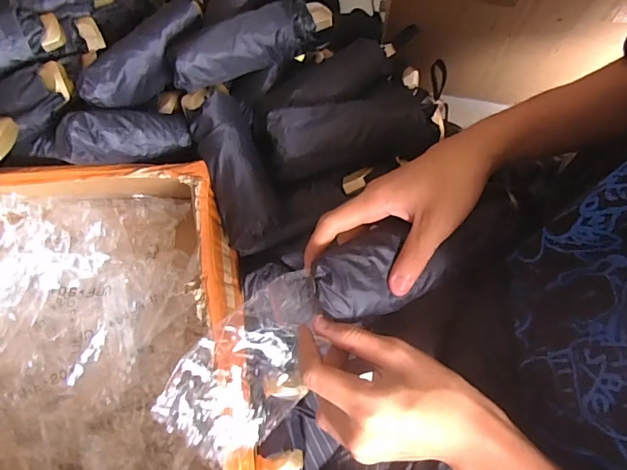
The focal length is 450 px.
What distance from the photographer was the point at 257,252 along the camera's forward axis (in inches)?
19.86

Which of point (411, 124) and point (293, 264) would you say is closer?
point (411, 124)

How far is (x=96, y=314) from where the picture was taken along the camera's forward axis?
0.566 meters

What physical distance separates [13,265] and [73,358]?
0.142 metres

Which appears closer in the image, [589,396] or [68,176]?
[589,396]

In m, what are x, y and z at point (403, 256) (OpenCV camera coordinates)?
(0.064, 0.015, 0.316)

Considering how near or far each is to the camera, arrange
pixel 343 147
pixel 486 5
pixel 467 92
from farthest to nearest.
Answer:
pixel 467 92, pixel 486 5, pixel 343 147

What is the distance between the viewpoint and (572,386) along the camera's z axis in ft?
0.963

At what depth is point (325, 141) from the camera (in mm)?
420

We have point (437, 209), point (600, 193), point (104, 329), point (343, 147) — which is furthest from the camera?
point (104, 329)

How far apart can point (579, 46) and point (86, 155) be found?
20.96 inches

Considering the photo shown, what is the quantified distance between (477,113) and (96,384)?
0.641 m

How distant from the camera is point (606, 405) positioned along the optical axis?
0.867ft

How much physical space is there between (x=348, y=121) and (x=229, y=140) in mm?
117

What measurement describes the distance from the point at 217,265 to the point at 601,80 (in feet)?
1.156

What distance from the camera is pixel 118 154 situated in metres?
0.440

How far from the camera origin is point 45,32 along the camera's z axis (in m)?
0.493

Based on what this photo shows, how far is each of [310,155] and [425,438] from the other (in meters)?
0.260

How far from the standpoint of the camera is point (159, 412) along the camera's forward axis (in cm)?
35.6

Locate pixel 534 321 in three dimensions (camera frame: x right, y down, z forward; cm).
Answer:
(17.6, 6.9, 35.8)

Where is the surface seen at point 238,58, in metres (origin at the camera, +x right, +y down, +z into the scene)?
(-0.075, -0.178, 0.452)

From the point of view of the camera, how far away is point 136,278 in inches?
22.24

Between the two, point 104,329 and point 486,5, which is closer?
point 486,5
